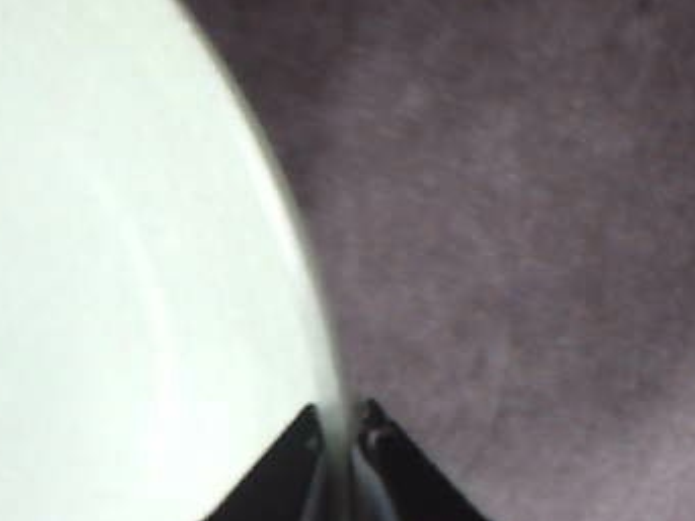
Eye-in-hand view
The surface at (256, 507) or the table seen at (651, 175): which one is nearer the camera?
The surface at (256, 507).
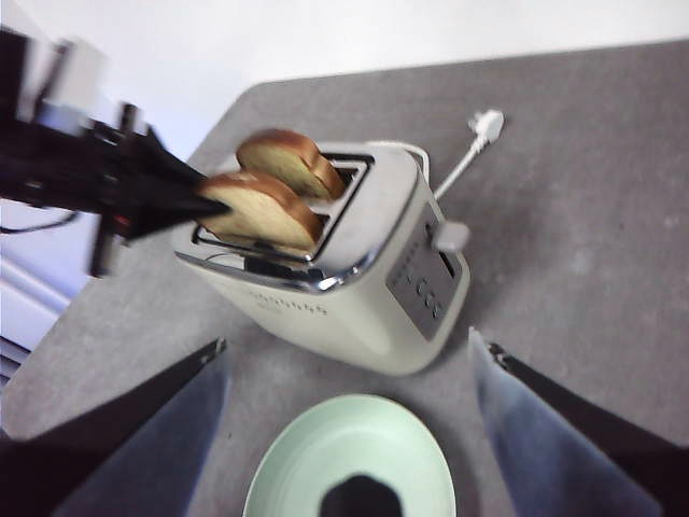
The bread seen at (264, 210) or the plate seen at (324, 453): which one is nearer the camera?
The bread.
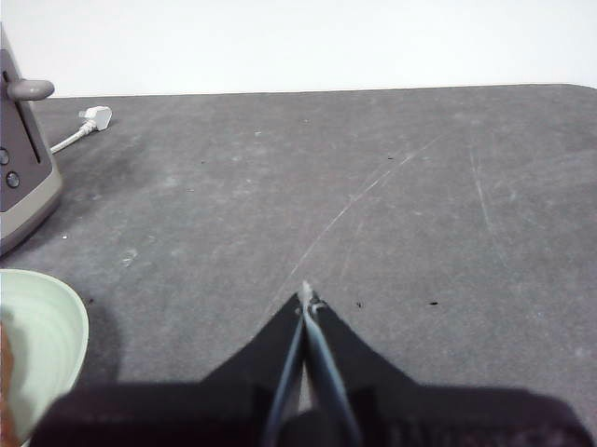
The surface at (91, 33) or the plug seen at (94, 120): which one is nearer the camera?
The plug seen at (94, 120).
